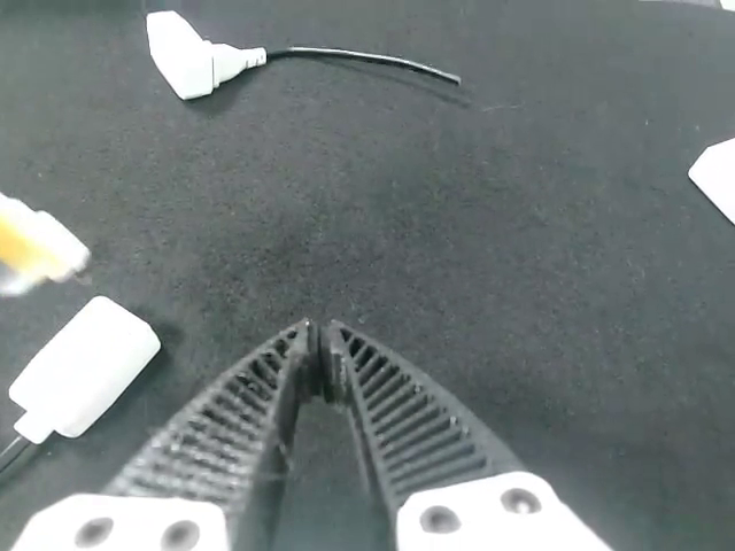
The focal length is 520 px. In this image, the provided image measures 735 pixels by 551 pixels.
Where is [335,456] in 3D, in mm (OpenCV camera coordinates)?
(-9, 69, 193)

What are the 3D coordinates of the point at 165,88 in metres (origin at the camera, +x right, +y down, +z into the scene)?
(-0.116, -0.107, 0.313)

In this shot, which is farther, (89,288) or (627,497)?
(89,288)

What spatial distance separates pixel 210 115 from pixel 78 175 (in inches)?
3.01

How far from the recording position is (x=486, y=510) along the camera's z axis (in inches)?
3.08

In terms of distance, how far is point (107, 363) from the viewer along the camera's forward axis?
0.201 m

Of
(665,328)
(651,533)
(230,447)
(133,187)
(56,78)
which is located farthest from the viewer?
(56,78)

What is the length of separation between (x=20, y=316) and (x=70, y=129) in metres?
0.120

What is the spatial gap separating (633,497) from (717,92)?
0.239 meters

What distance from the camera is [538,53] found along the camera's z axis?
1.054ft

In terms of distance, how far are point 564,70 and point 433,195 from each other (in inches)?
5.03

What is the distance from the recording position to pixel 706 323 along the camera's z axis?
0.221m

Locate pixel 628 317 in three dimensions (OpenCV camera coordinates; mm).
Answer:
(114, 21, 223)

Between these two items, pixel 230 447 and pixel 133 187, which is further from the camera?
pixel 133 187

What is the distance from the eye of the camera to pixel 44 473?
19.1cm

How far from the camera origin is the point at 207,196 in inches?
10.37

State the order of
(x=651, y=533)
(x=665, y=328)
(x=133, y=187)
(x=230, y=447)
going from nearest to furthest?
(x=230, y=447) < (x=651, y=533) < (x=665, y=328) < (x=133, y=187)

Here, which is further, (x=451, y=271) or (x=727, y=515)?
(x=451, y=271)

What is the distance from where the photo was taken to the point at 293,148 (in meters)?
0.281

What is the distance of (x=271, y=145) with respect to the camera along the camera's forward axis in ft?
0.927

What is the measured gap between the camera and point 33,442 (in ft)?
0.631

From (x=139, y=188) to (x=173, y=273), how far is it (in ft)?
0.193

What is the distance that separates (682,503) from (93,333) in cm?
22.7
